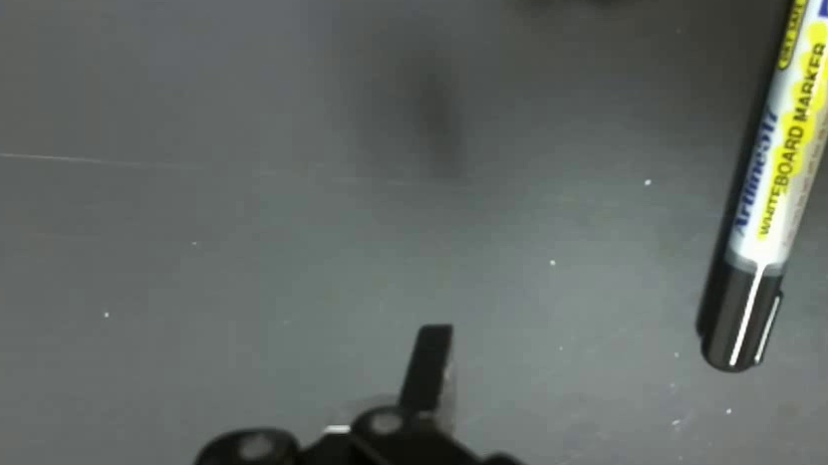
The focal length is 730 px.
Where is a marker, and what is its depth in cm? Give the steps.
Pixel: (800, 124)
Edges: (754, 132), (822, 153)
Apparent span = √((822 - 754)² + (153 - 132)²) = 71 px
Physical span ≈ 1.9 cm
Depth = focal length · physical span / apparent span = 730 · 1.9 / 71 = 19.5 cm
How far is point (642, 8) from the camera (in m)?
0.199
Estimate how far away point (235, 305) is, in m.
0.243
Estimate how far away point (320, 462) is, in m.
0.113
